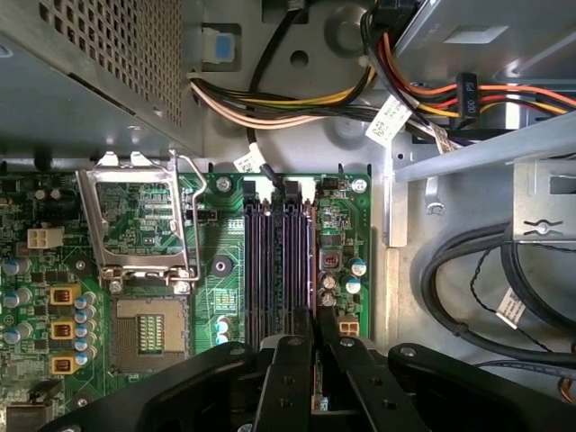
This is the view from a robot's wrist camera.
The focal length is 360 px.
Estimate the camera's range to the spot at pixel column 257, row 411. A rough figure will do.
0.08 m
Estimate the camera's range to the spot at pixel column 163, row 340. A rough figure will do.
0.19 m
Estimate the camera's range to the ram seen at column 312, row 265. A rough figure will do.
0.18 m
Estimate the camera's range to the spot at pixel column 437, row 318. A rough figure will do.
0.20 m
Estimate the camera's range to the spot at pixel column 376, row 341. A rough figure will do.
0.20 m
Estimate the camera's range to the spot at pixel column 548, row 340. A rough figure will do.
0.20 m
